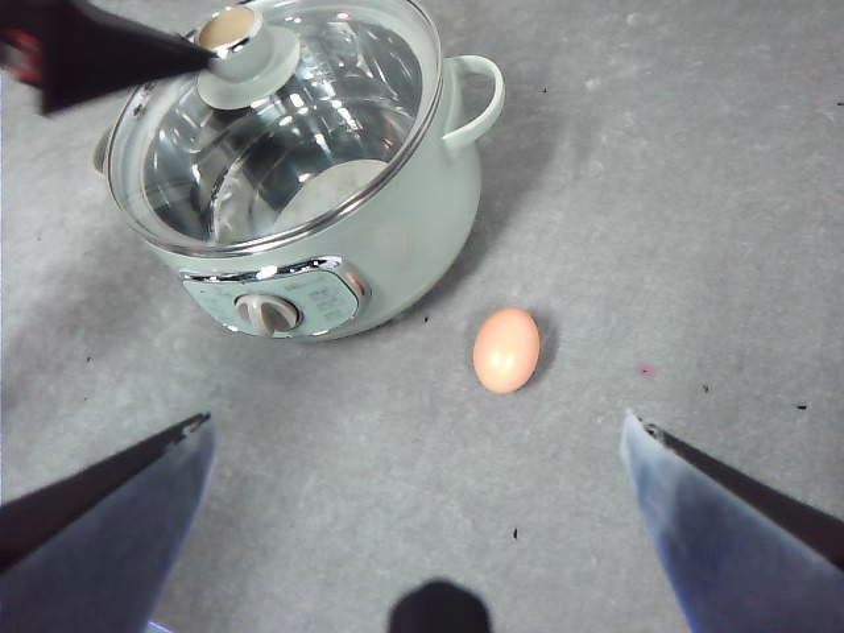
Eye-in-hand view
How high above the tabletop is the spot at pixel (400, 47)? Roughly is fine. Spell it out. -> Thirteen centimetres.
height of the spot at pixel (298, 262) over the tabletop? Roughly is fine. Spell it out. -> Twelve centimetres.
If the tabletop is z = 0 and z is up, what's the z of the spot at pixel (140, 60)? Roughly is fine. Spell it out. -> Twenty-one centimetres.
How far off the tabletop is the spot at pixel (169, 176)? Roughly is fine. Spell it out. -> Ten centimetres.
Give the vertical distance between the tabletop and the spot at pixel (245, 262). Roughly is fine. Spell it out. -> Thirteen centimetres.
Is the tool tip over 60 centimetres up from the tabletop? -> No.
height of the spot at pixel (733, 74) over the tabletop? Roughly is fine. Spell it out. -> Zero centimetres.
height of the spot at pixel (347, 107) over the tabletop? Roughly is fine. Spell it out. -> Seven centimetres.
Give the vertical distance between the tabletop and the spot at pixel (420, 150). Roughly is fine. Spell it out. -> Thirteen centimetres.
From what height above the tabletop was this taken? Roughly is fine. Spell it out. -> Thirty-eight centimetres.
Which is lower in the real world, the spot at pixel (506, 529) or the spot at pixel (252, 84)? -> The spot at pixel (506, 529).
